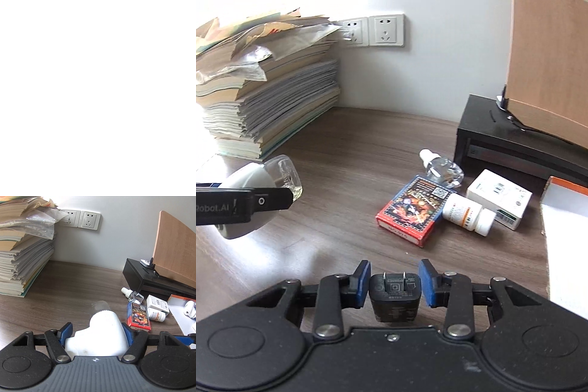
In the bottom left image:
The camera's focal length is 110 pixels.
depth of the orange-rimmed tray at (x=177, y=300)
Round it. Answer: The depth is 0.37 m.
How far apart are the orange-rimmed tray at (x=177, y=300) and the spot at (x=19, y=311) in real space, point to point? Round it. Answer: Roughly 0.53 m in a straight line.
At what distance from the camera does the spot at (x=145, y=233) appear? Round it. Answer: I'd say 0.43 m.
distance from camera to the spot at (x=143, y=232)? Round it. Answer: That's 0.43 m.
